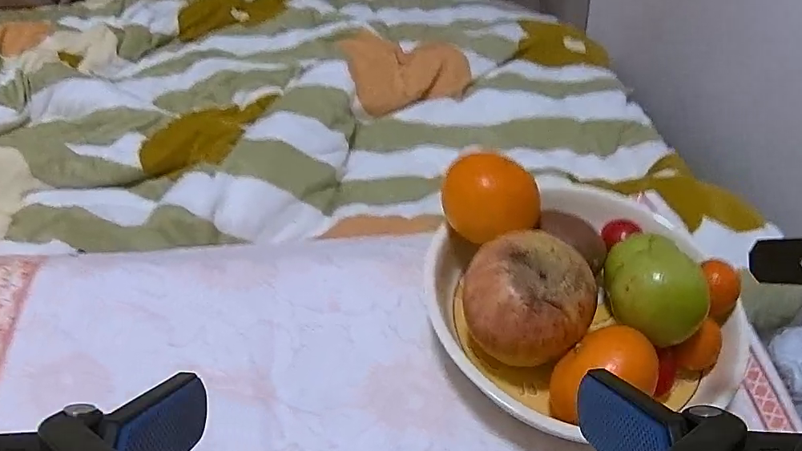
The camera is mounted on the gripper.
Operator: Given the green-striped flowered quilt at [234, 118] and the cloth, return the one farther from the camera.
Robot: the green-striped flowered quilt
Operator: Could you estimate how far the brownish apple is from the camera?
Robot: approx. 283 mm
Operator: the brownish apple how wide
Robot: approx. 72 mm
Operator: what depth is the white bowl at
Robot: approx. 291 mm
